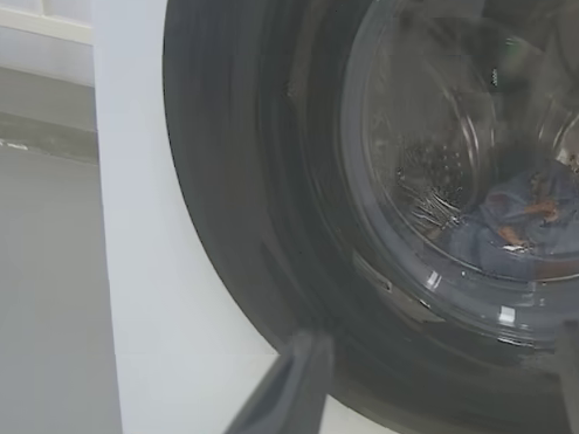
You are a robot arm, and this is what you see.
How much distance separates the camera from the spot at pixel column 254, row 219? ~37.2 cm
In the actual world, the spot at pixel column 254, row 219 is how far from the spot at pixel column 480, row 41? ~18.2 cm
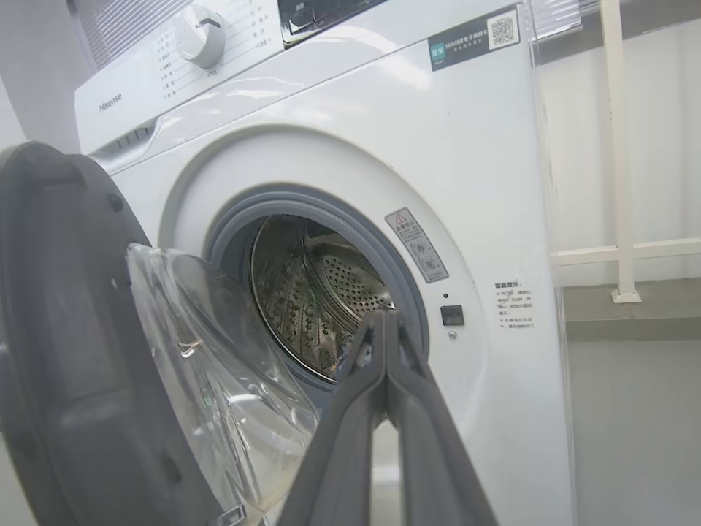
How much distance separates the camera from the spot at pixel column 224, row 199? ~43.5 cm
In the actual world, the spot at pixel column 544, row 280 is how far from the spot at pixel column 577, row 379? ~71.4 cm
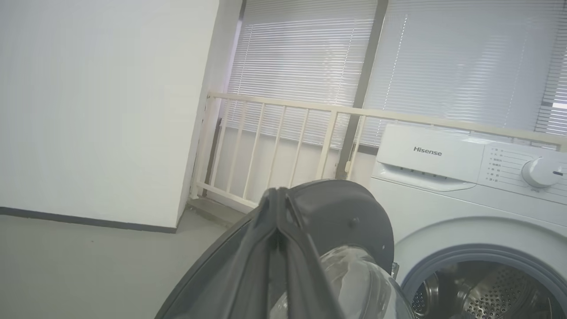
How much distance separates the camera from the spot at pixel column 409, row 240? ~44.9 cm
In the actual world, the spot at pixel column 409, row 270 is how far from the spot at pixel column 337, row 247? ~31.0 cm
